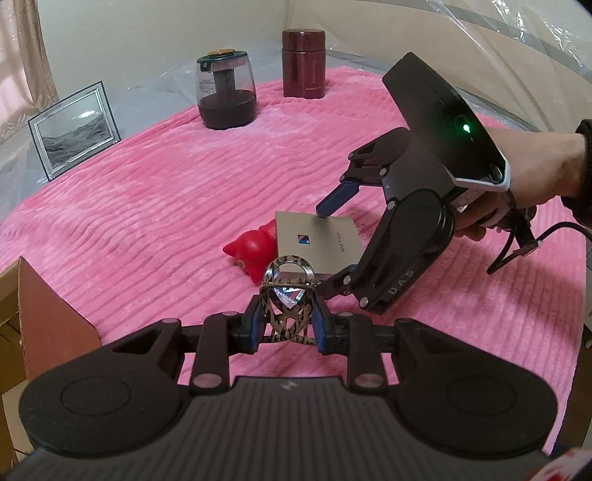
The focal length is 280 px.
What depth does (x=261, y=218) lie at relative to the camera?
1.099ft

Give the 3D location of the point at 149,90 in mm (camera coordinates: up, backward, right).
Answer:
(526, -820, -512)

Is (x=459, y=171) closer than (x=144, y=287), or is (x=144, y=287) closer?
(x=459, y=171)

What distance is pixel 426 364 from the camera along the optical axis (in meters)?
0.06

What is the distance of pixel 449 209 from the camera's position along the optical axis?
0.15 m

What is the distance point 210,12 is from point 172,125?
89.8 centimetres

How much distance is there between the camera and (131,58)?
0.85 metres

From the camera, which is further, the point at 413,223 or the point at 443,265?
the point at 443,265

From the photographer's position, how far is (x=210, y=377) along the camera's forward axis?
62mm

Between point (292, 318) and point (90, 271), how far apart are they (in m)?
0.29

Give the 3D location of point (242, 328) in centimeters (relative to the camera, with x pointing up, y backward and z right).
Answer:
(-3.8, -10.7, -1.9)

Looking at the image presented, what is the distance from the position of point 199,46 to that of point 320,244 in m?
1.26

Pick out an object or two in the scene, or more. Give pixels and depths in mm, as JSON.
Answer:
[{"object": "pink ribbed blanket", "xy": [155, 192], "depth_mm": 378}]

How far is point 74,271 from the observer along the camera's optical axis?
28.4cm

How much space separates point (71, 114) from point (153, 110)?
0.25 m

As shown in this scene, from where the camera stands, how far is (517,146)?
143 mm

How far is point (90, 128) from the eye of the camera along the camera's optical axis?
498mm

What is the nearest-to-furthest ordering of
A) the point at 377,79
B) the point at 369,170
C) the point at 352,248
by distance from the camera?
1. the point at 369,170
2. the point at 352,248
3. the point at 377,79
